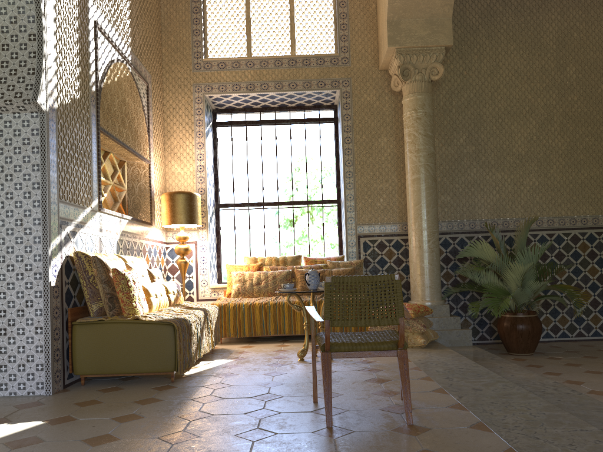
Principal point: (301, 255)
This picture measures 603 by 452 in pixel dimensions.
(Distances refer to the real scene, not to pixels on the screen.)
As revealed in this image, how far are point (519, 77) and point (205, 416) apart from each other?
9.62 metres

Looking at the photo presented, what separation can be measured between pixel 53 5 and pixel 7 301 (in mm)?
3440

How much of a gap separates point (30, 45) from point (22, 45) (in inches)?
3.4

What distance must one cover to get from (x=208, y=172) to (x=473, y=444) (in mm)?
8484

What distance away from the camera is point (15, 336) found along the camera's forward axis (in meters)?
5.66

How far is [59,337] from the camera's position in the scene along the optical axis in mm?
5908

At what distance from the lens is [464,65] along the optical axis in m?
10.8

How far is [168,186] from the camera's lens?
10.7 meters

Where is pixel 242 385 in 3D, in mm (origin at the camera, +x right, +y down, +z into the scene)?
(-657, 1460, 5847)

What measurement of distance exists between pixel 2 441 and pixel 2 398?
1710 mm

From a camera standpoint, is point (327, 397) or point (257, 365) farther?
point (257, 365)

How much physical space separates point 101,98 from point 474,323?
800 centimetres

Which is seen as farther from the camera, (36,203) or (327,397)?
(36,203)

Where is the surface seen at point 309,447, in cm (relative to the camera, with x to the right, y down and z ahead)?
(6, 137, 370)

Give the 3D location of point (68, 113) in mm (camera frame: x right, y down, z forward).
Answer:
(-2843, -1728, 6349)

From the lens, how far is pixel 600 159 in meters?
10.7

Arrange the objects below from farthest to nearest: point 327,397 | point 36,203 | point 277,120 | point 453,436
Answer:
point 277,120
point 36,203
point 327,397
point 453,436

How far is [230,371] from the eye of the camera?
6.70 m

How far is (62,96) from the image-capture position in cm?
621

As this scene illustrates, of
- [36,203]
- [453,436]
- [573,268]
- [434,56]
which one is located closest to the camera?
[453,436]

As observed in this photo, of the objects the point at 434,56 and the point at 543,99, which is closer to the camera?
the point at 434,56

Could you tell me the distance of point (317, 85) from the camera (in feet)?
35.3

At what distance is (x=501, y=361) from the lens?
7702mm
